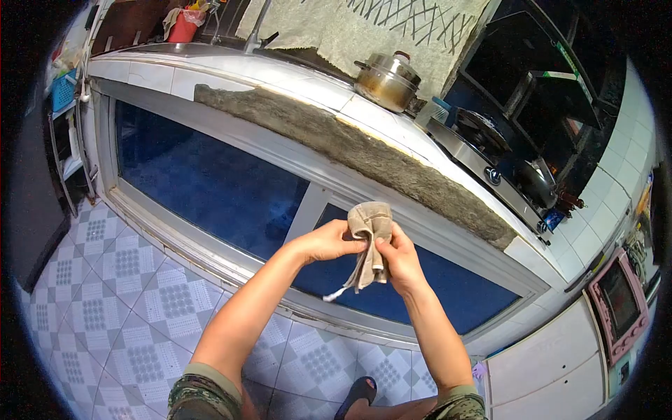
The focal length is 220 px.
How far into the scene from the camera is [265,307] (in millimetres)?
268

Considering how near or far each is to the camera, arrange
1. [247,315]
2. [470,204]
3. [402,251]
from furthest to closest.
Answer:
1. [470,204]
2. [402,251]
3. [247,315]

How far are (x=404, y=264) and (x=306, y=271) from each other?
0.431 metres

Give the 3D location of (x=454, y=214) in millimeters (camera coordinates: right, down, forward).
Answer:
(245, -4, 415)

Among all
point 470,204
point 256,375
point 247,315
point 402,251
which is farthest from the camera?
point 256,375

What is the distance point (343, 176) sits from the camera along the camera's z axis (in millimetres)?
420

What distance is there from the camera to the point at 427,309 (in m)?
0.310

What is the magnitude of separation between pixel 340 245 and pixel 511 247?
19.61 inches

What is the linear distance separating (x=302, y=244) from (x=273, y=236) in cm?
38.0

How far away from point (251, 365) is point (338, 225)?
2.095 feet

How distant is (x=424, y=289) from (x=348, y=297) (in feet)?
1.517

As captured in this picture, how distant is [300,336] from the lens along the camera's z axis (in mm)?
758

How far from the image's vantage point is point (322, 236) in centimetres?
33.3

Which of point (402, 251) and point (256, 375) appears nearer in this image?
point (402, 251)

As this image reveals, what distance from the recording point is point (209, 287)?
713mm

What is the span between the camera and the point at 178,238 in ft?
2.189

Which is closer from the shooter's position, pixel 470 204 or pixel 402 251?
pixel 402 251

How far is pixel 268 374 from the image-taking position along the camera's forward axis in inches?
22.87

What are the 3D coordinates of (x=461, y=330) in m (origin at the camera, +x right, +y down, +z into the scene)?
(0.589, 0.550, 0.813)

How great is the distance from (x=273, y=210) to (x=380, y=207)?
0.366 metres

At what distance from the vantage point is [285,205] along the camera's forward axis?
597 millimetres

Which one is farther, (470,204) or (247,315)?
(470,204)

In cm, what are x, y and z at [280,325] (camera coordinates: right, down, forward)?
(-23.3, 43.1, 75.4)
